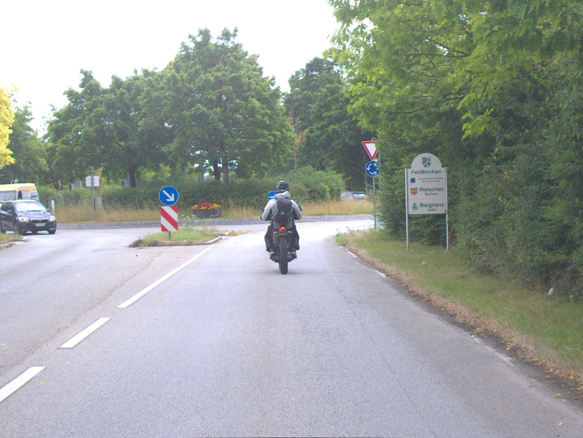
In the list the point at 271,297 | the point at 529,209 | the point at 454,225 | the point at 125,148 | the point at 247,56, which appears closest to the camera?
the point at 271,297

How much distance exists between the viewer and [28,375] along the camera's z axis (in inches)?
406

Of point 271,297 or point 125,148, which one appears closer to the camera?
point 271,297

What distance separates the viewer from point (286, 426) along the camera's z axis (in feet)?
26.9

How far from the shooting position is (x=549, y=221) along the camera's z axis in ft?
60.3

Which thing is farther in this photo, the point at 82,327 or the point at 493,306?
the point at 493,306

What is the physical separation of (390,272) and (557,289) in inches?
236

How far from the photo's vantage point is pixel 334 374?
1057 cm

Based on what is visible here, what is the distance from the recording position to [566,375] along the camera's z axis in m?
10.4

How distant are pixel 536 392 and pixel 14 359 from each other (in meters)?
4.74

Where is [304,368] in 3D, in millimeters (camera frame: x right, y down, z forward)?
(115, 1301, 10954)

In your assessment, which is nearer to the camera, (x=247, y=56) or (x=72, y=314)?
(x=72, y=314)

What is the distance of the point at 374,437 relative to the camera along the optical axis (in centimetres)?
786

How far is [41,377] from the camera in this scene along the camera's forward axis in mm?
10273

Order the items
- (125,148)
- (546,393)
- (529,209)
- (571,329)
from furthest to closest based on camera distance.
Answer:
(125,148)
(529,209)
(571,329)
(546,393)

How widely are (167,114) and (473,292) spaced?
46231 millimetres

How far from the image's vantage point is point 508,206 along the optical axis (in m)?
22.0

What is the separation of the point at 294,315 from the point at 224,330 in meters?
1.91

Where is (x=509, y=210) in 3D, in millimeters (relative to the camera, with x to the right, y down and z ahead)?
(3937, -149, 22610)

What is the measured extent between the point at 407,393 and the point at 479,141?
17.4m

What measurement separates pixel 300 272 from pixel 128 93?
4691 centimetres

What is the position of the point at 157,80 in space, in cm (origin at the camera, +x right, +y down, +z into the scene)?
(-672, -689, 6275)

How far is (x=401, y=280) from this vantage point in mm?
22151
